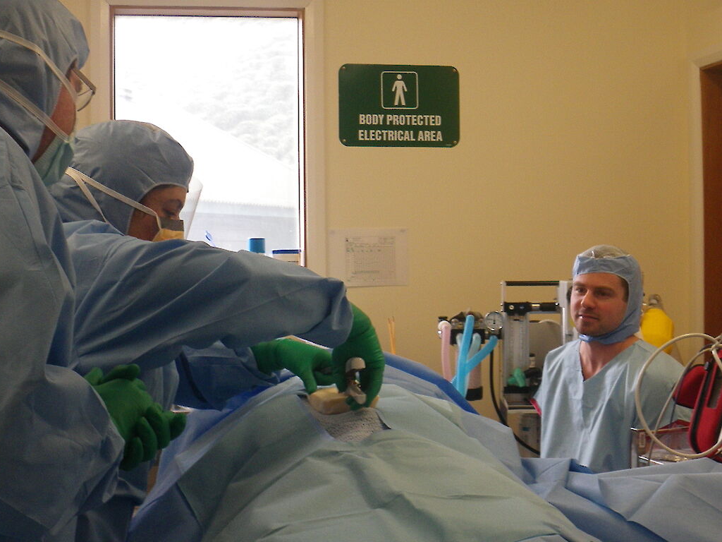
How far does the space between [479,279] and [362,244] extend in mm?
561

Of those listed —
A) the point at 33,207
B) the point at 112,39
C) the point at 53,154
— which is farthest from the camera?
the point at 112,39

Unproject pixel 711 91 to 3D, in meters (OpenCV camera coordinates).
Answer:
(1.56, -0.80, 3.72)

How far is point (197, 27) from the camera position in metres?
3.70

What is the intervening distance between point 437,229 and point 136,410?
275 centimetres

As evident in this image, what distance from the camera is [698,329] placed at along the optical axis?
148 inches

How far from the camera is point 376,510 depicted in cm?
97

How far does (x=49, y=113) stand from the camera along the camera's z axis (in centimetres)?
112

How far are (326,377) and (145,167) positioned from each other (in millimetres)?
542

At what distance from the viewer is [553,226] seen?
3.80m

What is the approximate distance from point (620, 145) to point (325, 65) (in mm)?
1403

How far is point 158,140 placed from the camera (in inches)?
63.3

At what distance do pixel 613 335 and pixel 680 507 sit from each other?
1607 mm

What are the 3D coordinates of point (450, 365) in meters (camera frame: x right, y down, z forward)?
(0.39, 0.41, 3.62)

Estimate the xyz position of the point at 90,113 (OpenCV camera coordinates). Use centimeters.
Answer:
(-113, -65, 347)

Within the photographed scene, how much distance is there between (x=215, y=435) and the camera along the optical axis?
53.4 inches

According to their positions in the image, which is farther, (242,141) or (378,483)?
(242,141)

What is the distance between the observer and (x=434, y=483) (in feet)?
3.31

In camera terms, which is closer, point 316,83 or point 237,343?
point 237,343

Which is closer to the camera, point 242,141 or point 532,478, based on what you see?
point 532,478

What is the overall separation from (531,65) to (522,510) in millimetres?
3125

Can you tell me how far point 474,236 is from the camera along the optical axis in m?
3.75

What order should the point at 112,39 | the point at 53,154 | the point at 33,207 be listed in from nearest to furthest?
the point at 33,207 < the point at 53,154 < the point at 112,39
